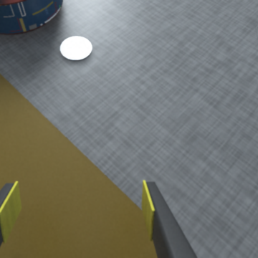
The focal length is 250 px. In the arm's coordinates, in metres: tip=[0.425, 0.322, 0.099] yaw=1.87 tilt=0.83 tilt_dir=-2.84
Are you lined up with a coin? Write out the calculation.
Coin: pixel (76, 48)
Where the gripper would land, going straight down: (83, 202)
Gap right in the picture ≈ -0.009 m
Gap up in the picture ≈ 0.119 m
Picture right, in the arm's axes = (cos(yaw), sin(yaw)) = (cos(1.87), sin(1.87)) = (-0.295, 0.956)
Picture up, in the arm's axes = (-sin(yaw), cos(yaw)) = (-0.956, -0.295)
Move = gap right · picture right + gap up · picture up = -0.009 · (-0.295, 0.956) + 0.119 · (-0.956, -0.295) = (-0.111, -0.044) m
Goal = tip + move = (0.425, 0.322) + (-0.111, -0.044) = (0.314, 0.278) m
Length of the move = √((-0.111)² + (-0.044)²) = 0.119 m
Lined up (within 0.02 m)? 0.119 ≥ 0.02, so no
